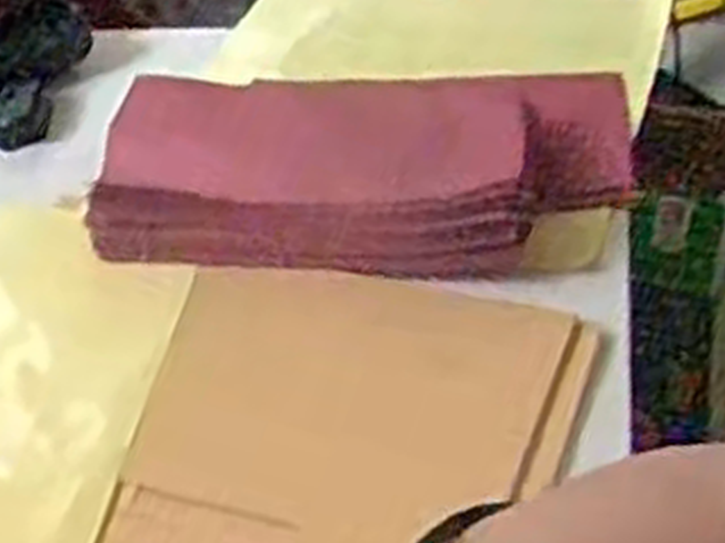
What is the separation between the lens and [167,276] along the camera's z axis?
58.5cm

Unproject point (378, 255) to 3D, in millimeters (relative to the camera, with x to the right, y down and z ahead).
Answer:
(6, -7, 566)

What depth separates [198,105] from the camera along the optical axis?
0.634 meters

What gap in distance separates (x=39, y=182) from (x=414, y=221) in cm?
19.1

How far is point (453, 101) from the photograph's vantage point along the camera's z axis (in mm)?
645

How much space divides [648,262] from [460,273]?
1.174ft

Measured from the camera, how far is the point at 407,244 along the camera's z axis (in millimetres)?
561

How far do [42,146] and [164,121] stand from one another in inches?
2.90

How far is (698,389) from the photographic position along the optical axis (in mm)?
920

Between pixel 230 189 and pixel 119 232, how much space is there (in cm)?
5.1

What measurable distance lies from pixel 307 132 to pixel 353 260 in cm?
7.2

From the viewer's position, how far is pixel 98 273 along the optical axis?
598 mm

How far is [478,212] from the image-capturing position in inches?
21.82

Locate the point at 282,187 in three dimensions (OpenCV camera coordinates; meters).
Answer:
(-0.033, -0.035, 0.570)

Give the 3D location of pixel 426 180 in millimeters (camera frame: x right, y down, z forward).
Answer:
(26, -37, 567)

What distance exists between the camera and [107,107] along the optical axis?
651 mm

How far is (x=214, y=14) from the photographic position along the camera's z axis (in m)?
1.650
